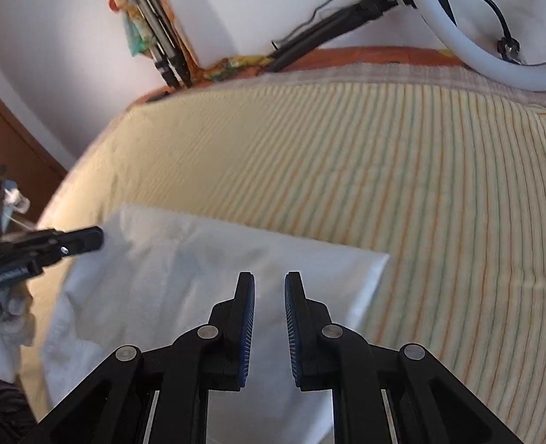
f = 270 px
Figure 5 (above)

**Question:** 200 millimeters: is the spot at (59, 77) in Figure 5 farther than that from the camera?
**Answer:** yes

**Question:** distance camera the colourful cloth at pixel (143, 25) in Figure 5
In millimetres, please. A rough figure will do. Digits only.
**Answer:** 321

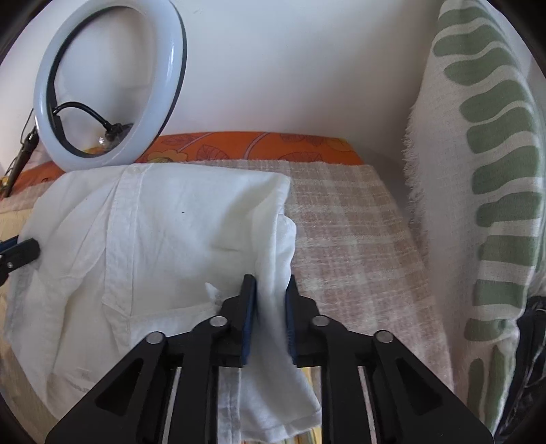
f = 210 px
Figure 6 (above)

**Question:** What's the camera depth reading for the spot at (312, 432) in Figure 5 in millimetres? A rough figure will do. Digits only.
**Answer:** 98

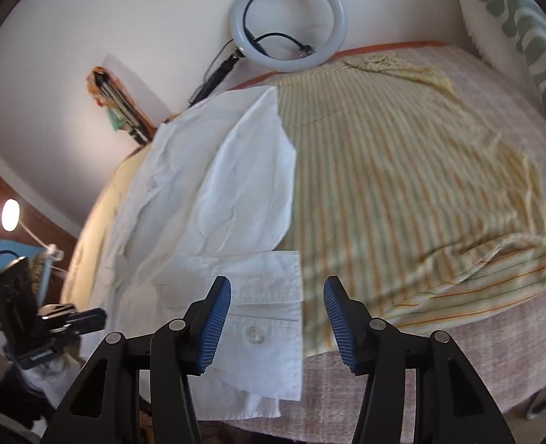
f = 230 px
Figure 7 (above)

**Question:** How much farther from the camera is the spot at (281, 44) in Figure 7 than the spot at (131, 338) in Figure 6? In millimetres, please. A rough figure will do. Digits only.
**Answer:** 309

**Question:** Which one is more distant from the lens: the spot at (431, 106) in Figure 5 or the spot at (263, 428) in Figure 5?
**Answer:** spot at (431, 106) in Figure 5

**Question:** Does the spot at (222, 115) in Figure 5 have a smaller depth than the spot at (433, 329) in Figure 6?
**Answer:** no

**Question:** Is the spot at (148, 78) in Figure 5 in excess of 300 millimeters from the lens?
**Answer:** yes

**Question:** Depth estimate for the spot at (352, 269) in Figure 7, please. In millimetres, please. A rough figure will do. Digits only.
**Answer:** 155

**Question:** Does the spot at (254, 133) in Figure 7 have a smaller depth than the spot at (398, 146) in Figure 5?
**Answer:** no

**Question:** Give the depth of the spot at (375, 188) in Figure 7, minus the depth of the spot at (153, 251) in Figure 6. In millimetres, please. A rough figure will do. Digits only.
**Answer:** 56

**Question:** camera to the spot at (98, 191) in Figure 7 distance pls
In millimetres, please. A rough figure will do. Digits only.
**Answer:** 895

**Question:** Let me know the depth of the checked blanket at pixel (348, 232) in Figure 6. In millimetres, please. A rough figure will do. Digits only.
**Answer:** 186

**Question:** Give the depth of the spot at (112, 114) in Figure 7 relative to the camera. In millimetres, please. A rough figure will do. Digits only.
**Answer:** 497

